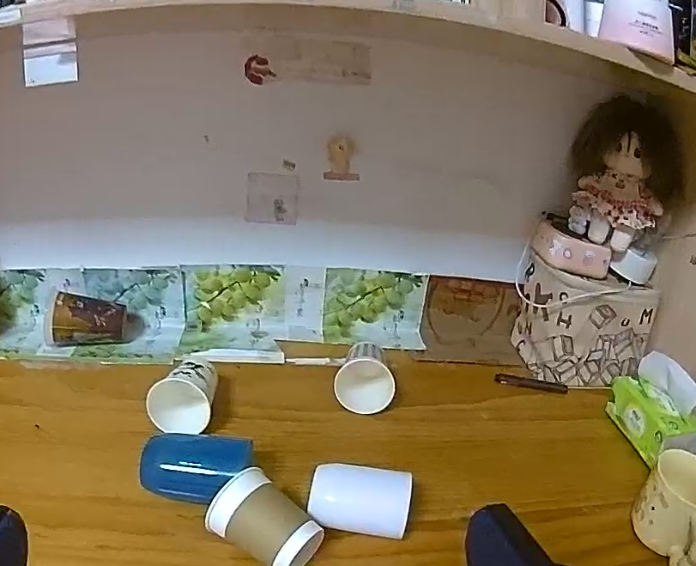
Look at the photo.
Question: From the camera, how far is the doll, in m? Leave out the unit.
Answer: 0.675

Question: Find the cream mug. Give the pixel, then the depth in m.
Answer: x=675, y=507, 0.421 m

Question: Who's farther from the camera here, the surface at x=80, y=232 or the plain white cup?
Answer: surface at x=80, y=232

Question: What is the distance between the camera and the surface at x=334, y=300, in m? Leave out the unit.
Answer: 0.794

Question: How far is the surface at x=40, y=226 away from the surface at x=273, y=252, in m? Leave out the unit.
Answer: 0.352

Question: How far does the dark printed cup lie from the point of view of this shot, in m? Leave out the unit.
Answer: 0.667

